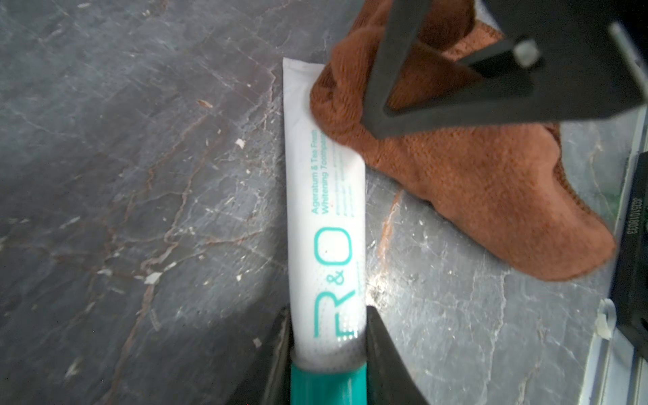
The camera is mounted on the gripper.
Query: What distance separates the point at column 298, row 230 from the camera? Answer in a sentence.
Result: The estimated depth of the point at column 298, row 230 from the camera is 91 mm.
Query: Tell me which of the point at column 404, row 325 and the point at column 483, row 286 sits nearer to the lens. Answer in a sentence.
Result: Of the point at column 404, row 325 and the point at column 483, row 286, the shallower in depth is the point at column 404, row 325.
Query: What's the distance from my viewpoint to the point at column 333, row 168? Answer in a sentence.
Result: Seen from the camera, the point at column 333, row 168 lies at a depth of 102 mm.
Query: Which is closest to the camera between the point at column 432, row 217 and the point at column 261, row 384? Answer in a sentence.
Result: The nearer to the camera, of the point at column 432, row 217 and the point at column 261, row 384, is the point at column 261, row 384.
Query: If I drew a straight line from the point at column 261, row 384 to the point at column 333, row 168, how long would it be? Answer in a sentence.
Result: From the point at column 261, row 384 to the point at column 333, row 168 it is 75 mm.
Query: Guess how far the point at column 585, row 352 is from the lens. Answer in a sentence.
Result: From the viewpoint of this photo, the point at column 585, row 352 is 149 mm away.
